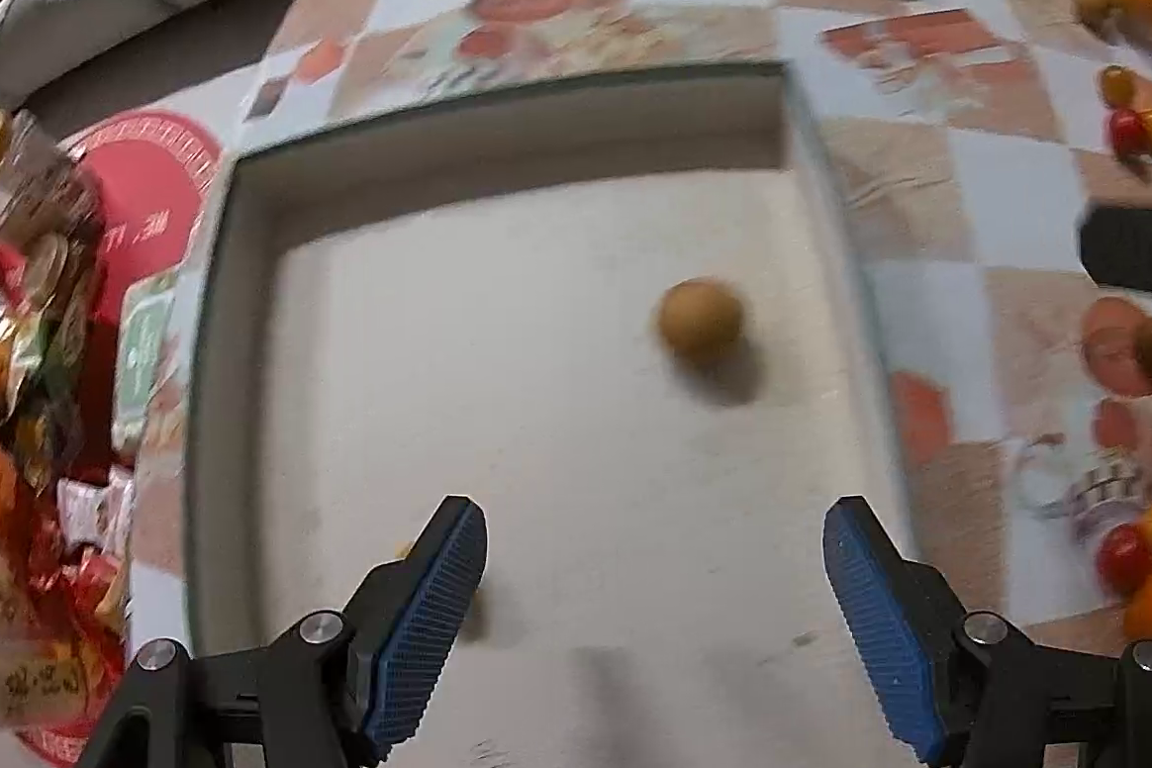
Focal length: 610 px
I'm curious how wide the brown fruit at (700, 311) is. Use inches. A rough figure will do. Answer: Probably around 1 in.
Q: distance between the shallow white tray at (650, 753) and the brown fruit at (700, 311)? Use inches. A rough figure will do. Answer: It's about 5 in.
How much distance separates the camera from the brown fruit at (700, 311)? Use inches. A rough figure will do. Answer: It's 7 in away.
